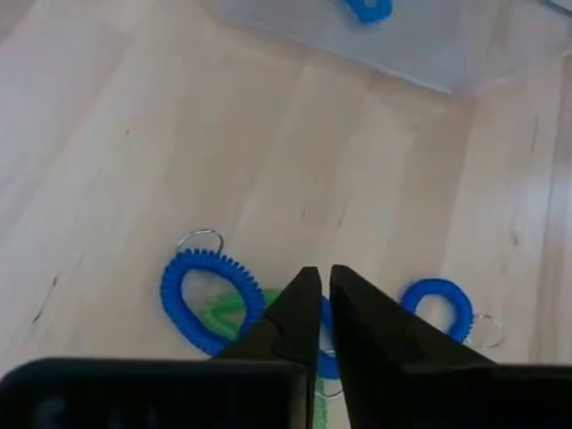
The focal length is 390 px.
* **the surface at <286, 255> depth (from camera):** 217 mm
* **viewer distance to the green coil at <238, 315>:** 187 mm
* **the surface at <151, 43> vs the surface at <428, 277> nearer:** the surface at <151, 43>
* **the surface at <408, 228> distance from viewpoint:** 256 mm
